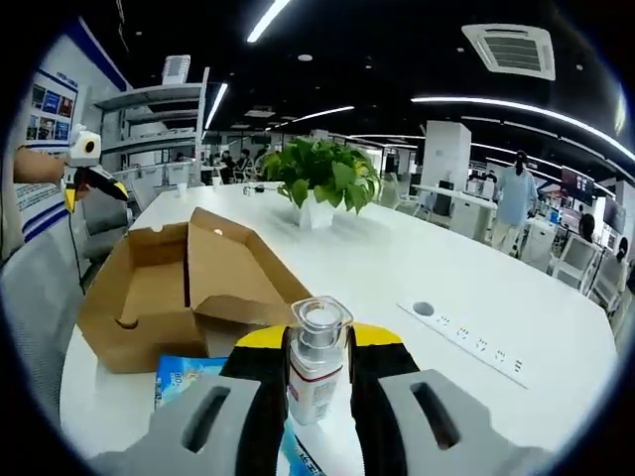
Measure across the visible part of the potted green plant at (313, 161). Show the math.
True size ~ 22.3 cm
Edge pixels: (299, 137), (339, 205)
Size in pixels = sqrt((339 - 299)**2 + (205 - 137)**2) = 79 px
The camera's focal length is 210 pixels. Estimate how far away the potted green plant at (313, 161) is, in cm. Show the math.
Depth = focal length * true size / size in pixels = 210 * 22.3 / 79 = 59.3 cm
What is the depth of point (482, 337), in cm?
22.9
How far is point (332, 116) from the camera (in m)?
5.238
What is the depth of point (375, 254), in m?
0.516
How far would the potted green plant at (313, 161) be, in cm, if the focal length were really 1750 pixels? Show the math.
Depth = focal length * true size / size in pixels = 1750 * 22.3 / 79 = 494.0 cm
